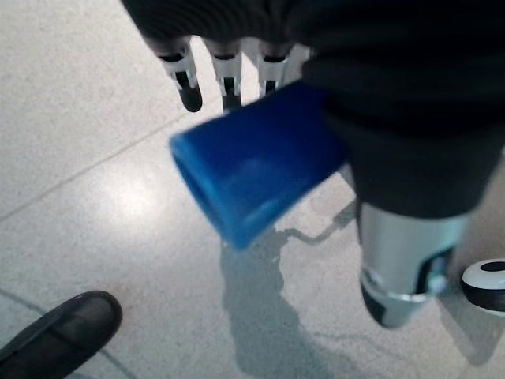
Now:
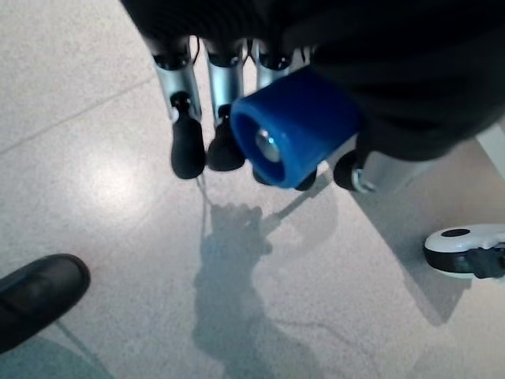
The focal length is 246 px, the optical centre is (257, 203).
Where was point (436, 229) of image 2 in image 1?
[474, 260]
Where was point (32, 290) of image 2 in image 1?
[70, 328]
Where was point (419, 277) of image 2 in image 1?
[457, 313]
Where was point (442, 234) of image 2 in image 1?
[481, 268]
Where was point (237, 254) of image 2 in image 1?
[264, 291]
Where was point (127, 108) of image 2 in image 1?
[158, 148]
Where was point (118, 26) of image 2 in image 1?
[150, 69]
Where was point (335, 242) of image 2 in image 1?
hidden
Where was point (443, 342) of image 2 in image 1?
out of view
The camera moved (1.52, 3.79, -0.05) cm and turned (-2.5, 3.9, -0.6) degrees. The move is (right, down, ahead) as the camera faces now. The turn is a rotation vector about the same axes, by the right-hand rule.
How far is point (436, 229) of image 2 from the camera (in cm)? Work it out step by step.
In image 1: (474, 260)
Lens distortion: small
Without the rotation = (474, 260) rotated by (2.5, -3.9, 0.6) degrees = (444, 248)
Disparity in y = 248 - 229 = 19 px
Pixels from centre = 248 - 203 = 45 px
Depth = (focal length * move down - pixels from centre * move ahead) / disparity = (246 * 3.79 - 45 * (-0.05)) / 19 = (932.34 - (-2.25)) / 19 = 934.59 / 19 = 49.2 cm
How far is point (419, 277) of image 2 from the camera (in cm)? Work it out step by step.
In image 1: (457, 313)
Lens distortion: small
Without the rotation = (457, 313) rotated by (2.5, -3.9, 0.6) degrees = (426, 297)
Disparity in y = 297 - 277 = 20 px
Pixels from centre = 297 - 203 = 94 px
Depth = (focal length * move down - pixels from centre * move ahead) / disparity = (246 * 3.79 - 94 * (-0.05)) / 20 = (932.34 - (-4.7)) / 20 = 937.04 / 20 = 46.9 cm
